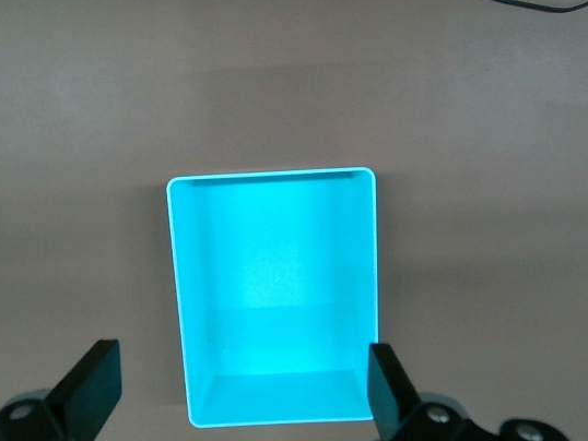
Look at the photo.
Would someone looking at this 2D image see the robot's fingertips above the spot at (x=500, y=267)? No.
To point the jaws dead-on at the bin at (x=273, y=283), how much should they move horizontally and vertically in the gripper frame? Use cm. Right 1.2 cm, down 10.7 cm.
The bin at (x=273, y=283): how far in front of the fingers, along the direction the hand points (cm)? About 41.4 cm.
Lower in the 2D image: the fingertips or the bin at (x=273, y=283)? The fingertips.
